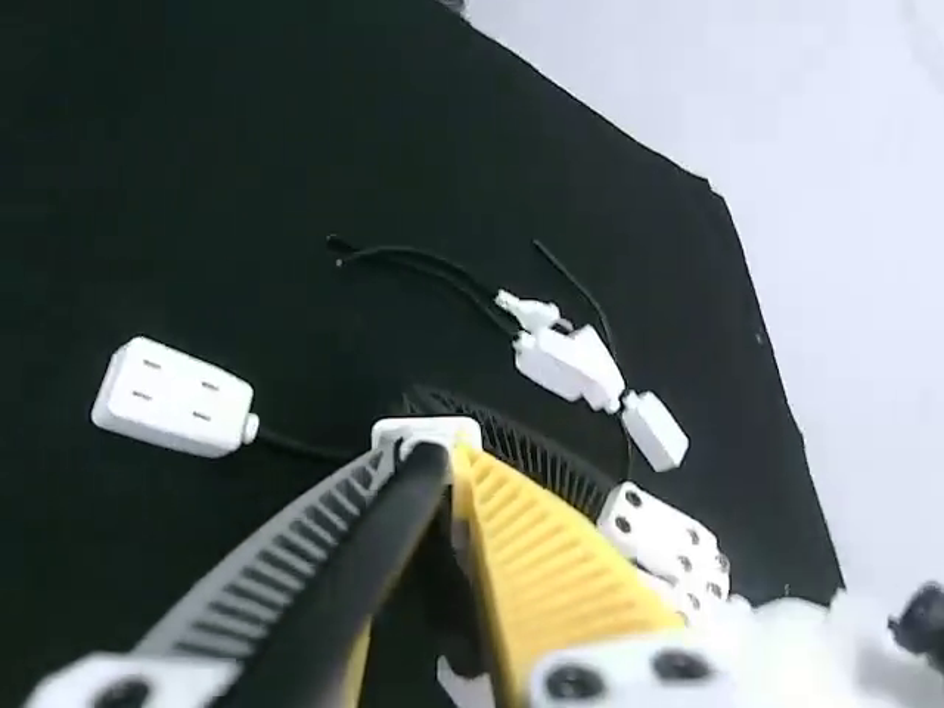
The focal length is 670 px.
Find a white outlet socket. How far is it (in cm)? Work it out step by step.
Position in the image: (170, 400)
Edge pixels: (105, 376), (255, 430)
Span in pixels = √((255 - 105)² + (430 - 376)²) = 159 px
Actual span ≈ 5.7 cm
Depth = focal length · actual span / span in pixels = 670 · 5.7 / 159 = 24.0 cm
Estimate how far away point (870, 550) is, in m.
0.664
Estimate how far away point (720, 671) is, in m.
0.074
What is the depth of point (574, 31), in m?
0.894
